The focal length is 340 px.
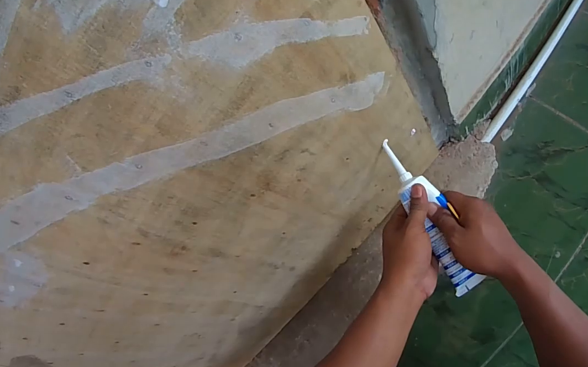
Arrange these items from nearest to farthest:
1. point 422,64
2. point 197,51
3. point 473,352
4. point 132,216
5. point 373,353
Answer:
point 197,51 < point 132,216 < point 373,353 < point 422,64 < point 473,352

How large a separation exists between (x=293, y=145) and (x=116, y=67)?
19.7 cm

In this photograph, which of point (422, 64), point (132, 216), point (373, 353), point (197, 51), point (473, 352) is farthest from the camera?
point (473, 352)

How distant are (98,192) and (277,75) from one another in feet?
0.596

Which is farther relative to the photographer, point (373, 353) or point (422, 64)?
point (422, 64)

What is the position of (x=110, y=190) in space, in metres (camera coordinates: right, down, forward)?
(-0.152, 0.011, 0.251)

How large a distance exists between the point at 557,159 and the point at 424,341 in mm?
422

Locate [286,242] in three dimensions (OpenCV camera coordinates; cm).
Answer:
(-1.2, 8.0, 46.3)

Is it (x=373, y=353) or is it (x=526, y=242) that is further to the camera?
(x=526, y=242)

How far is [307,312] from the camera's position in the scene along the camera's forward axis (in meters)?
0.651

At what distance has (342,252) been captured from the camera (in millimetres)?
606

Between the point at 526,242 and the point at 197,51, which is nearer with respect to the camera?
the point at 197,51

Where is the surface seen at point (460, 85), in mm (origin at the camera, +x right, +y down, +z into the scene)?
(252, -148, 460)

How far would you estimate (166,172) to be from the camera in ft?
0.913

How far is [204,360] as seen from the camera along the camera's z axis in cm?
54.9

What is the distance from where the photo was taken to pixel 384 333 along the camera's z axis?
34.0cm

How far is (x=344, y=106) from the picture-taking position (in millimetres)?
355

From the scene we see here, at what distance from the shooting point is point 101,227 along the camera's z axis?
265 millimetres

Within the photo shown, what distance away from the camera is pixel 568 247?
451 mm

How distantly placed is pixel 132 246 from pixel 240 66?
0.199 metres

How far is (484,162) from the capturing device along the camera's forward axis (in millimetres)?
557

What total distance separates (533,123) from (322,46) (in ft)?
1.643

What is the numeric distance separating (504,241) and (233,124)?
1.014 feet
